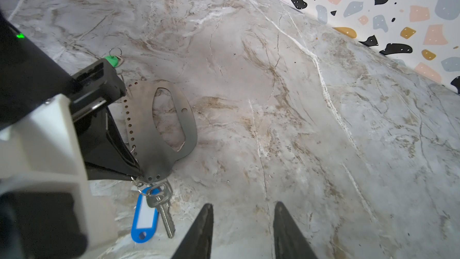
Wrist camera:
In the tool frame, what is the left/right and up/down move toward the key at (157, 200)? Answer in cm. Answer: Left: 9.4cm, then down: 8.2cm
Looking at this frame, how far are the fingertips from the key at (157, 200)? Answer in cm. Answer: Around 14.4cm
